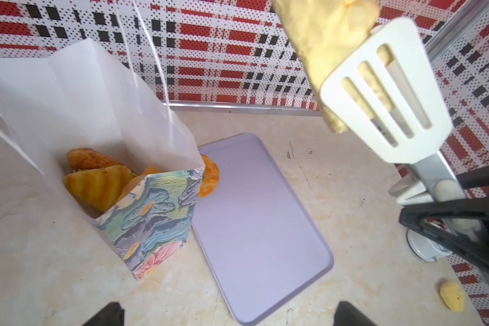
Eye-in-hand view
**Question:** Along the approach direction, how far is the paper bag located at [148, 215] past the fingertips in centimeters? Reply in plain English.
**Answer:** That'd be 15.8 centimeters.

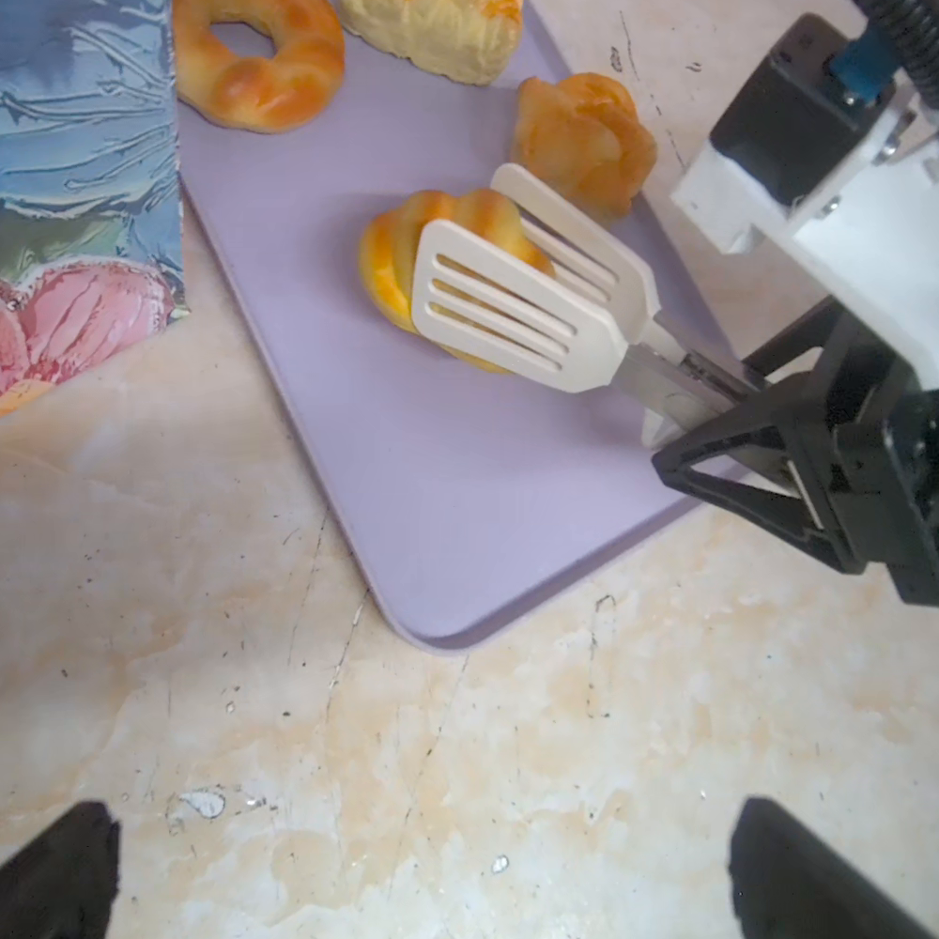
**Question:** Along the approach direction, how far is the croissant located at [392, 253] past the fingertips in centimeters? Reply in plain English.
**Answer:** That'd be 24.1 centimeters.

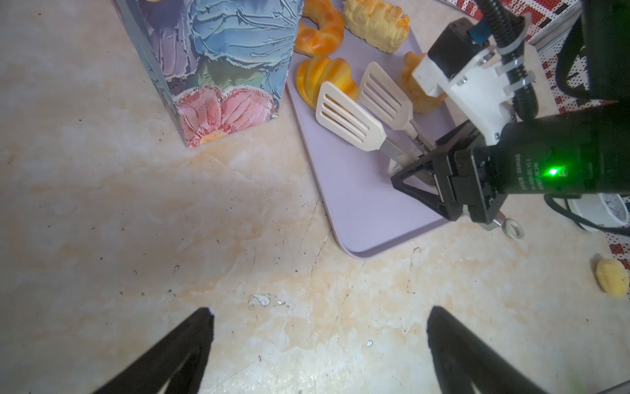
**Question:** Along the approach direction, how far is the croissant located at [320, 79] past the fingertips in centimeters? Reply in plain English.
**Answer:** That'd be 23.6 centimeters.

